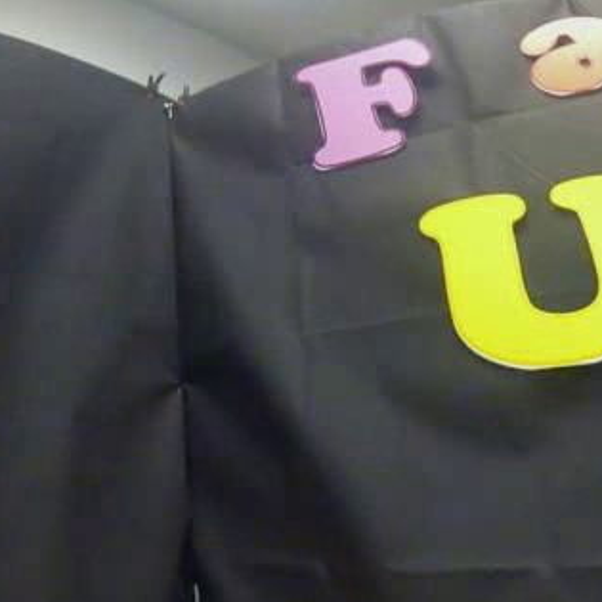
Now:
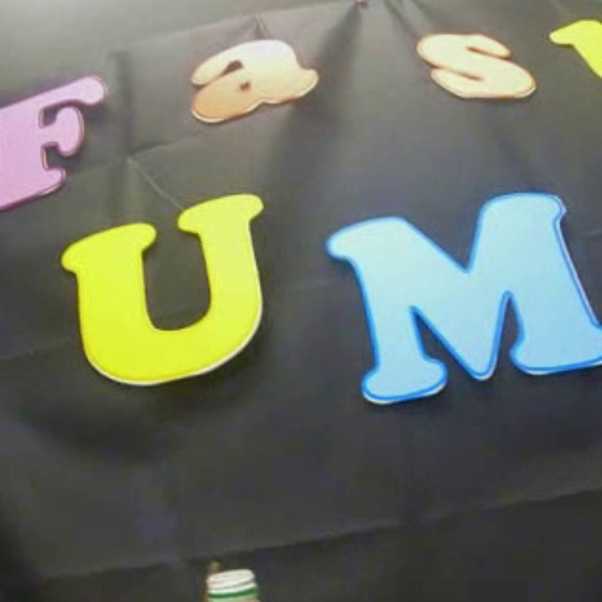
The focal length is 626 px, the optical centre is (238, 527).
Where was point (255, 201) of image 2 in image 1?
out of view
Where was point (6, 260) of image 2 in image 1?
[346, 222]
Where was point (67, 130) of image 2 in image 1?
[397, 91]
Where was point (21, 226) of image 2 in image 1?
[361, 187]
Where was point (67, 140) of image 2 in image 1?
[400, 101]
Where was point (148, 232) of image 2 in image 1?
[516, 204]
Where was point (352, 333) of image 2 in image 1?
out of view
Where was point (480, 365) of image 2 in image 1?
out of view
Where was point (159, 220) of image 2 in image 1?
[526, 193]
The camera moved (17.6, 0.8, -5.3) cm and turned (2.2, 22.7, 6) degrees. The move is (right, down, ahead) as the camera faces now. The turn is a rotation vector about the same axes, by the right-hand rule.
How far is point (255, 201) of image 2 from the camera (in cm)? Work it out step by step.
Same point in image 1: out of view, so can't triangulate
Depth ≈ 81.1 cm
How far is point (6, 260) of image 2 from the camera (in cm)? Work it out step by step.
Same point in image 1: (346, 222)
Lens distortion: too large to triangulate
Depth ≈ 94.3 cm
